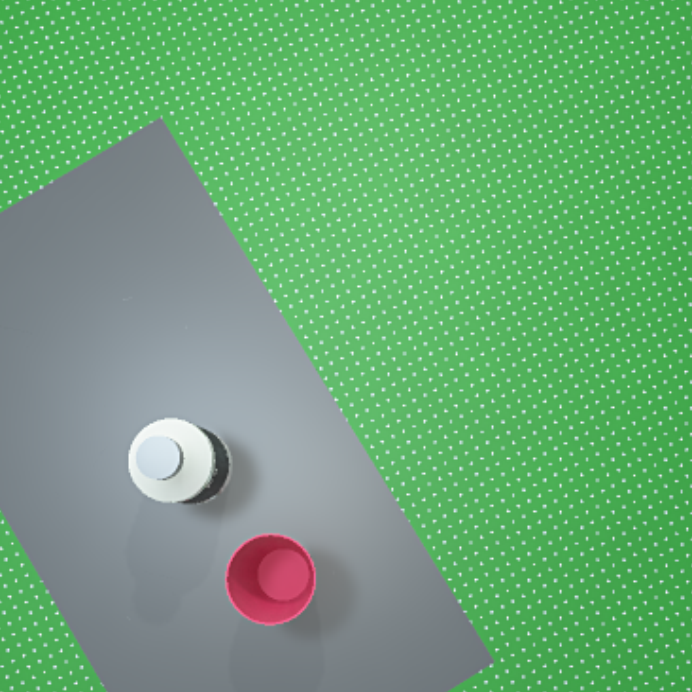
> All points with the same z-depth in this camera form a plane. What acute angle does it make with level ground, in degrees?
10
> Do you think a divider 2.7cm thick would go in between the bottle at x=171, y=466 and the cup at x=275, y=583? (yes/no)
Yes
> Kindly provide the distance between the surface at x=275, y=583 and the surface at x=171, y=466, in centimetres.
15.7
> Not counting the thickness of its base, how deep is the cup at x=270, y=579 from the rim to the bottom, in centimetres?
7.1
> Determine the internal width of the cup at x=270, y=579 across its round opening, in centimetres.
6.2
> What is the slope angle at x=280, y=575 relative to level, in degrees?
0
